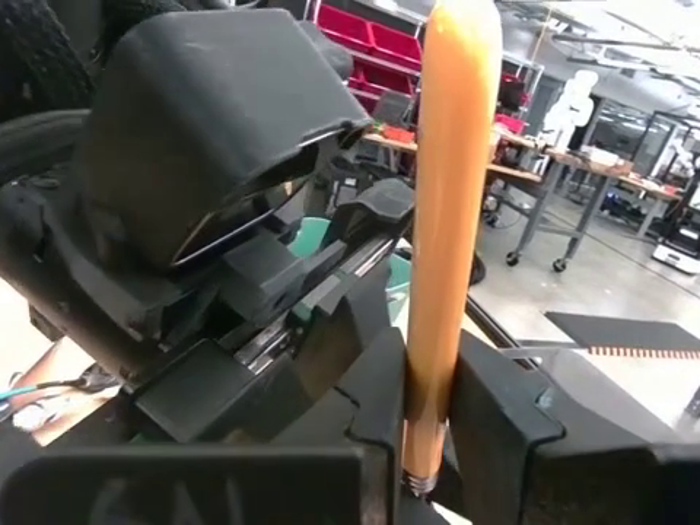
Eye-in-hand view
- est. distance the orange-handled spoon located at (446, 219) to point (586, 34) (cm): 635
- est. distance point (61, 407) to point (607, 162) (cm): 410
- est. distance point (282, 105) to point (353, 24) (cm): 420
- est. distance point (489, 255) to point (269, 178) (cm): 393
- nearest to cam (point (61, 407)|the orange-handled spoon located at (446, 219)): orange-handled spoon located at (446, 219)
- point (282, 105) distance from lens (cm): 10
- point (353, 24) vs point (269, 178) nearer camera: point (269, 178)
